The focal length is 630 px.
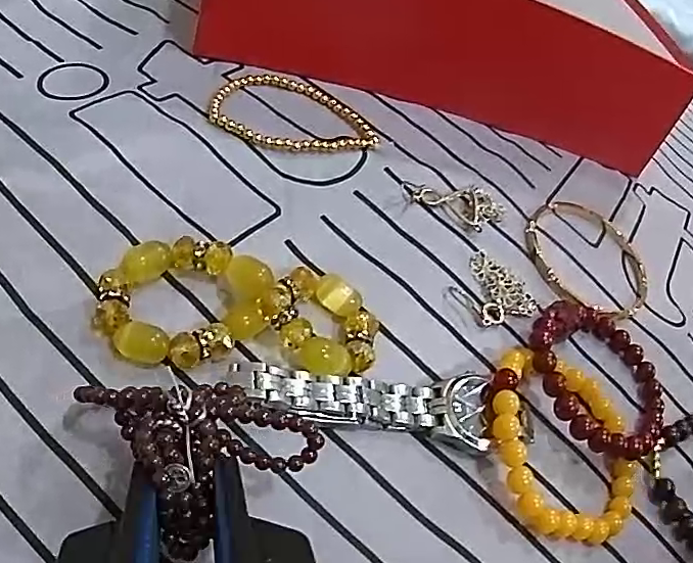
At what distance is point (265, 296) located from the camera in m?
0.17

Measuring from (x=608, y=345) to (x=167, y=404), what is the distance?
16.4 centimetres

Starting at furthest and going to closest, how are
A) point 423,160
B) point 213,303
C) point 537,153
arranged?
point 537,153 → point 423,160 → point 213,303

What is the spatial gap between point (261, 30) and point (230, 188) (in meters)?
0.08

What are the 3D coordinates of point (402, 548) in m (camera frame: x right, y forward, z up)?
(0.017, 0.148, -0.066)

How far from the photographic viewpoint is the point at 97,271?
0.16 meters

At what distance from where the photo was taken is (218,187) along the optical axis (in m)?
0.20

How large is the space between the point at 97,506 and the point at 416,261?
0.13 m

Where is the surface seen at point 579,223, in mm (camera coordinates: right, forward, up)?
(101, 258, 25)

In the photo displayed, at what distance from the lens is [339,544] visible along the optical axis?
5.64 inches

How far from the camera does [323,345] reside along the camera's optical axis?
0.543 ft

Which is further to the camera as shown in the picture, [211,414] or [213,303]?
[213,303]

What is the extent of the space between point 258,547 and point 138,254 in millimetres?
101

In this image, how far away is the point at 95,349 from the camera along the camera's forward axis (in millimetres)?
150

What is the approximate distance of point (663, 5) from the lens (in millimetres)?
474

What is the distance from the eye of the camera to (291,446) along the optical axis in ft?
0.51

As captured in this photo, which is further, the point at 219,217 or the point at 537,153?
the point at 537,153
